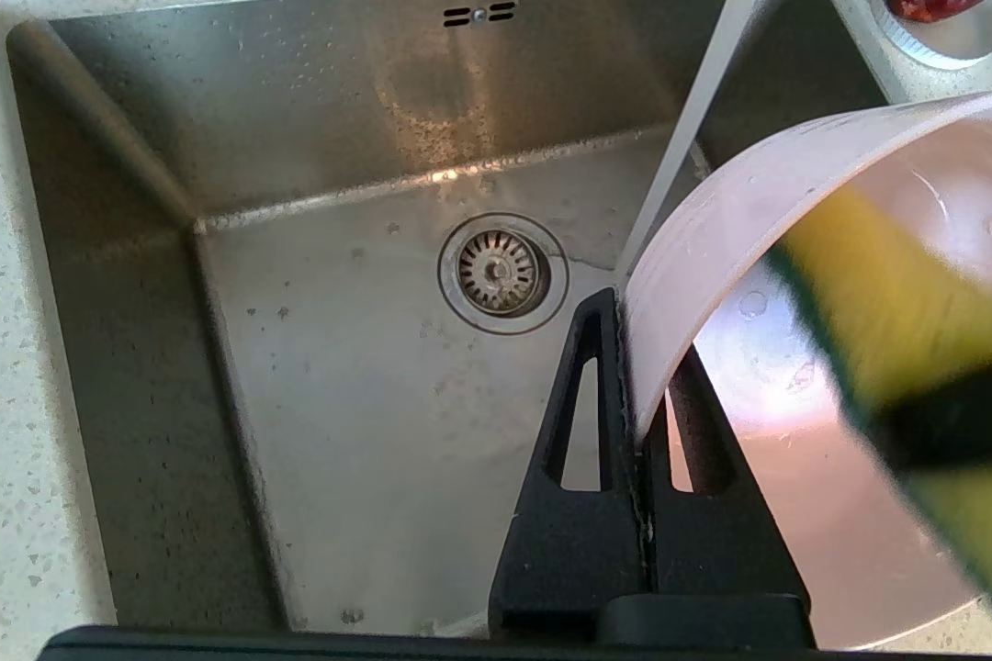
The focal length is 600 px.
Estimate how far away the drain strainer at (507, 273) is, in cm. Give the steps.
True size ≈ 11.5 cm
Endpoints: (439, 273), (568, 273)
Size in the image = 568 − 439 = 129 px
Distance from the camera = focal length × true size / size in the image = 600 × 11.5 / 129 = 53.5 cm
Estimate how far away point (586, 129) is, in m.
0.563
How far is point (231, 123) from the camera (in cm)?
40.5
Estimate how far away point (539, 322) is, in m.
0.528
